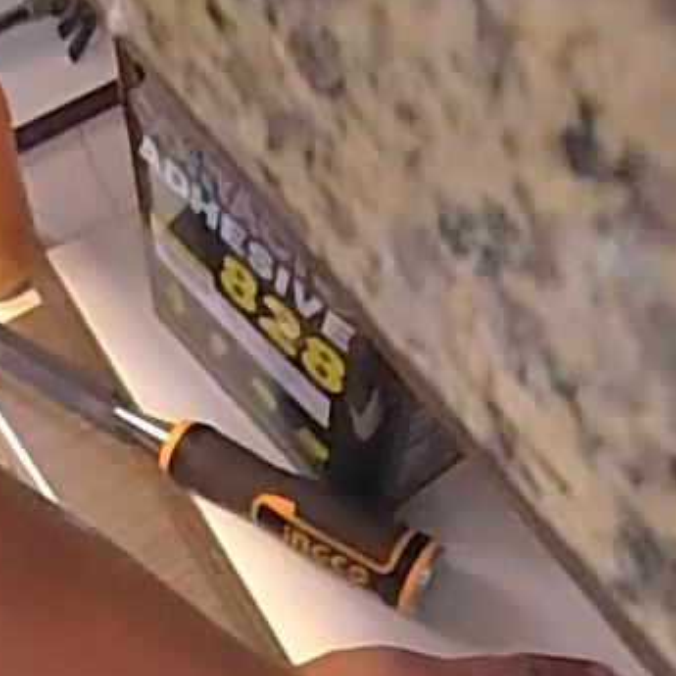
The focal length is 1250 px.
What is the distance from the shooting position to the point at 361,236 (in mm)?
78

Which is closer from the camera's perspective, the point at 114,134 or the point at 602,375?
the point at 602,375

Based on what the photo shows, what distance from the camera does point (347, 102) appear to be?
0.232 feet

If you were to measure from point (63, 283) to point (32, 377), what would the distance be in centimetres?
6.0

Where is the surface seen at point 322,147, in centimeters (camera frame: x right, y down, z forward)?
(-0.1, -1.1, 7.6)

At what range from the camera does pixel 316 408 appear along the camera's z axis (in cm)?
51.5

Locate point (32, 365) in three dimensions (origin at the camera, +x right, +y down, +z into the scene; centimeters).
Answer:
(-14.9, 1.3, 60.0)

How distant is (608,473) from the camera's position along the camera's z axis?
0.218 ft

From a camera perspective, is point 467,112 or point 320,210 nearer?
point 467,112

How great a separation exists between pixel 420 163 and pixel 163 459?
505 millimetres

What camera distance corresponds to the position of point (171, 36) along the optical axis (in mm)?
88

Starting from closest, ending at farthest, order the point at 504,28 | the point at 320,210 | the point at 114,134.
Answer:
1. the point at 504,28
2. the point at 320,210
3. the point at 114,134

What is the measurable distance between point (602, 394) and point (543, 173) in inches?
0.48

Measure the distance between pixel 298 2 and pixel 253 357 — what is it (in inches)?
18.52

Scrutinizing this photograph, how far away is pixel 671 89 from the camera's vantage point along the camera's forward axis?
0.157 feet

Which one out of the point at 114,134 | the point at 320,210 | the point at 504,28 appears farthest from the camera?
the point at 114,134

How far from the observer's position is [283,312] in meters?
0.487

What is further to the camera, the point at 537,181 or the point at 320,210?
the point at 320,210

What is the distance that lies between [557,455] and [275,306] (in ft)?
1.378

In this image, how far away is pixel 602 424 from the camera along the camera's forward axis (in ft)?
0.211

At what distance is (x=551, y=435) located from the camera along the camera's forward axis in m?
0.070

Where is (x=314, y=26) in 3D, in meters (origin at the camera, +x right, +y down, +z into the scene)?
(-0.001, -0.017, 0.069)
